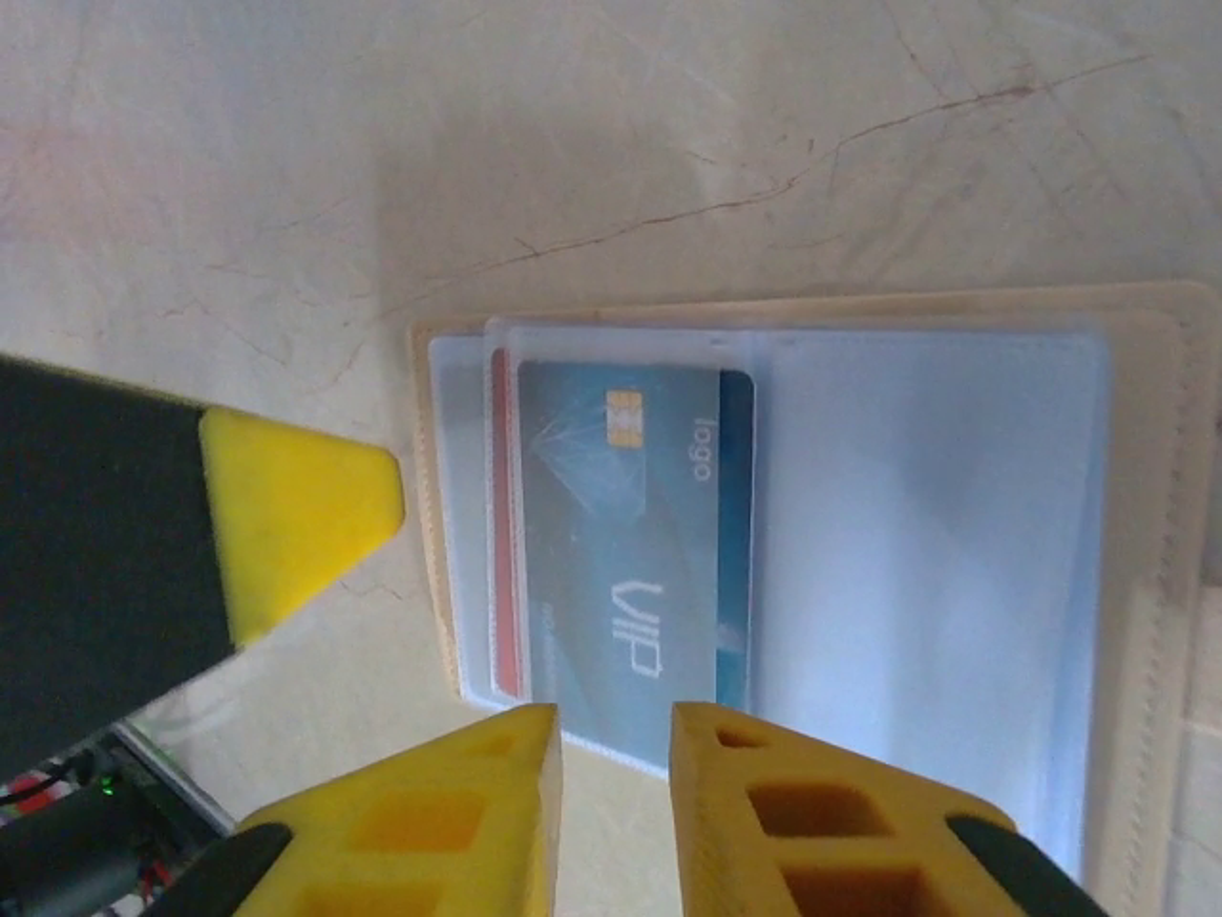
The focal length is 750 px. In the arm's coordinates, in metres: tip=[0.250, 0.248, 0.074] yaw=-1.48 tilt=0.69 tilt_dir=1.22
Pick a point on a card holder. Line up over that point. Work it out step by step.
Card holder: pixel (1159, 575)
Going straight down, the gripper lands at: (793, 609)
Gap right in the picture ≈ 0.053 m
Gap up in the picture ≈ 0.014 m
Picture right, in the arm's axes = (cos(yaw), sin(yaw)) = (cos(-1.48), sin(-1.48)) = (0.091, -0.996)
Picture up, in the arm's axes = (-sin(yaw), cos(yaw)) = (0.996, 0.091)
Move = gap right × picture right + gap up × picture up = 0.053 × (0.091, -0.996) + 0.014 × (0.996, 0.091) = (0.019, -0.052) m
Target = tip + move = (0.250, 0.248) + (0.019, -0.052) = (0.269, 0.196) m
Distance to move = √(0.019² + (-0.052)²) = 0.055 m
Already lined up (within 0.02 m)? 0.055 ≥ 0.02, so no
